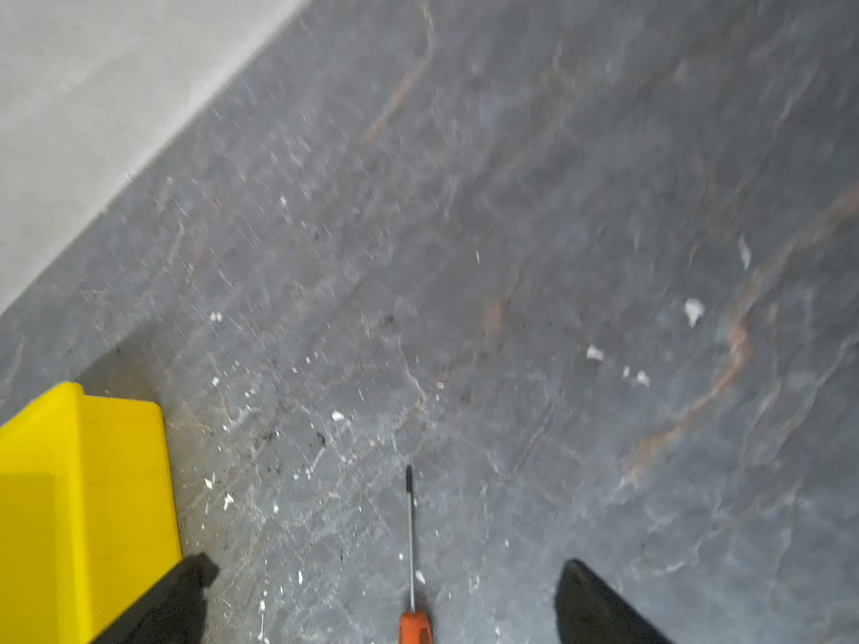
### Would the test x > width / 2 evaluate to true for the yellow bin at (x=33, y=606)?
A. yes
B. no
B. no

### With pixel x increasing to the right, is the image centre's x minus the yellow bin at (x=33, y=606)'s x-coordinate negative or positive?
A. positive
B. negative
A. positive

